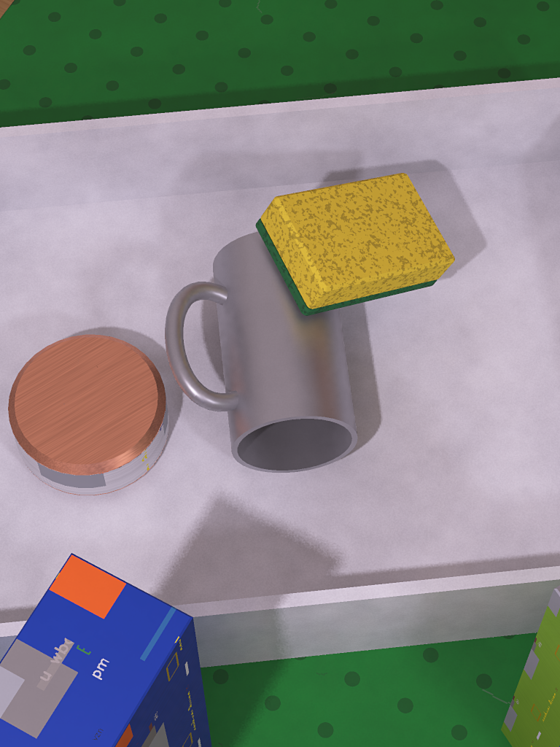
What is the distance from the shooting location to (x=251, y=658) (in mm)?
873

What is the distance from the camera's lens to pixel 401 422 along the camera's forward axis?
941 mm

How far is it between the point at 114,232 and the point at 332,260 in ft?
0.561

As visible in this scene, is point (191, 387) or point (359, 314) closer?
point (191, 387)

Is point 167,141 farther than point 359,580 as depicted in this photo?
Yes

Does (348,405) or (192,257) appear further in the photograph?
(192,257)

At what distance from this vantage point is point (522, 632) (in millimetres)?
883

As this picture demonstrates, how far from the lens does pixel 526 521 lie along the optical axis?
91.2 centimetres

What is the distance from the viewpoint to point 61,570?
69.3 centimetres

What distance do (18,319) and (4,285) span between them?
0.025 metres

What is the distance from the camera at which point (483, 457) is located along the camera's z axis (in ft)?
3.052

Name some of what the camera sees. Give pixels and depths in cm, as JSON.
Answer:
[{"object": "can", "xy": [89, 414], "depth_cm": 90.5}]

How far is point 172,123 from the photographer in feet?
3.121

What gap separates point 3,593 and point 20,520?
0.138 ft

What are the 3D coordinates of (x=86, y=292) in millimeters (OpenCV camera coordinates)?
(-112, -47, 982)

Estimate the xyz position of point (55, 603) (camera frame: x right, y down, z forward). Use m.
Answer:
(-0.091, 0.093, 0.686)

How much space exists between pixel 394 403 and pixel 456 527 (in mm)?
82

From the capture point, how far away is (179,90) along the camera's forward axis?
3.459ft
